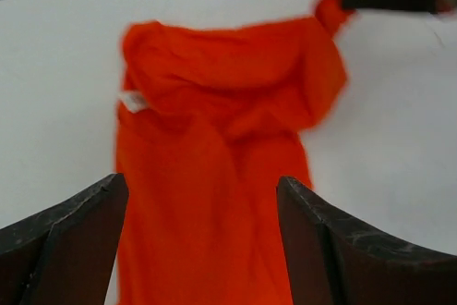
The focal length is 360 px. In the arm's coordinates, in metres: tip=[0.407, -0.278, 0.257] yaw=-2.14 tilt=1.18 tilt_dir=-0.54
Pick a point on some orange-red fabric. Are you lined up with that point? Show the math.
Orange-red fabric: pixel (204, 155)
Going straight down, the gripper lands at: (229, 224)
Offset right in the image: about -0.025 m
Offset up in the image: about 0.073 m
Image right, in the arm's axes = (cos(yaw), sin(yaw)) = (cos(-2.14), sin(-2.14)) = (-0.539, -0.842)
Image up, in the arm's axes = (-sin(yaw), cos(yaw)) = (0.842, -0.539)
Move = offset right * image right + offset up * image up = -0.025 * (-0.539, -0.842) + 0.073 * (0.842, -0.539) = (0.075, -0.018) m
Goal = tip + move = (0.407, -0.278) + (0.075, -0.018) = (0.482, -0.296) m
Distance to move = sqrt(0.075^2 + (-0.018)^2) = 0.077 m
Lined up (within 0.02 m)? 0.077 >= 0.02, so no
